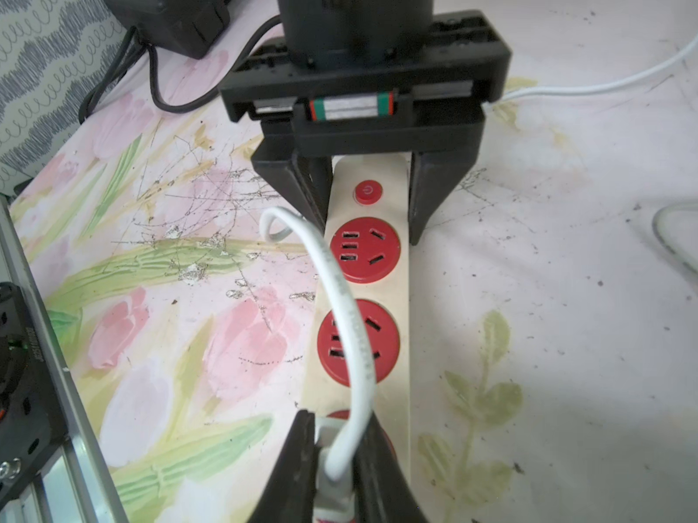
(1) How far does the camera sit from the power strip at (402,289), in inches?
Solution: It's 5.1 inches away.
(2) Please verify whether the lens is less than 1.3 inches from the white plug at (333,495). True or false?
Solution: False.
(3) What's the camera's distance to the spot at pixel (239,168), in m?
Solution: Looks like 0.262 meters.
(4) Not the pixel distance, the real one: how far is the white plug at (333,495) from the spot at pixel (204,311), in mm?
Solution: Looks like 182 millimeters.
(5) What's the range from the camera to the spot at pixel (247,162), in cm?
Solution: Roughly 26.2 centimeters from the viewpoint.
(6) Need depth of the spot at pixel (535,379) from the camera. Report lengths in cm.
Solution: The camera is 14.9 centimeters from the spot at pixel (535,379).
